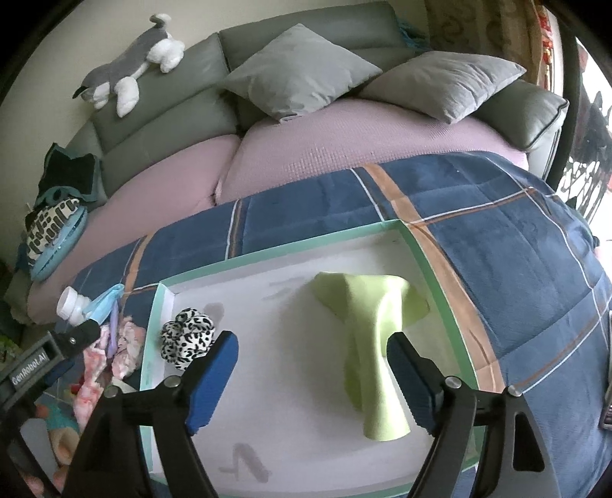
Does the spot at pixel (322, 131) or the spot at pixel (347, 251) sit farther from the camera? spot at pixel (322, 131)
Is the spot at pixel (215, 118) or is the spot at pixel (266, 172) the farther one from the camera? spot at pixel (215, 118)
What depth would a depth sensor at the camera report for the spot at pixel (351, 210), in inches? Digits only. 11.2
What's the depth of the spot at pixel (227, 342) in this frame, in inches? Digits only. 3.9
distance from camera to the spot at pixel (239, 405), in inches? Digits only. 6.8
Tell me how far it is between the spot at pixel (266, 172) and the spot at pixel (215, 118). Measure in inches. Digits only. 22.0
